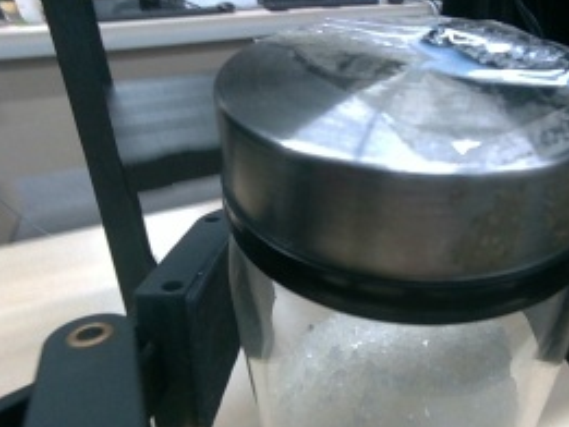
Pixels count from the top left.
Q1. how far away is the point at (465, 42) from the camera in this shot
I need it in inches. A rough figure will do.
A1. 3 inches.

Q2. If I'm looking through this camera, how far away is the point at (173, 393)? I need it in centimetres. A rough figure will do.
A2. 8 centimetres.

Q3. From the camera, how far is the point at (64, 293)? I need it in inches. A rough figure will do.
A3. 17 inches.

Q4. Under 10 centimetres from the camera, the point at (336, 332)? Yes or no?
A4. Yes.

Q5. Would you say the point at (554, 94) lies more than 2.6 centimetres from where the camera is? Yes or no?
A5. Yes.

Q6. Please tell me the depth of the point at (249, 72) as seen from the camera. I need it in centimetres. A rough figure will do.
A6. 7 centimetres.

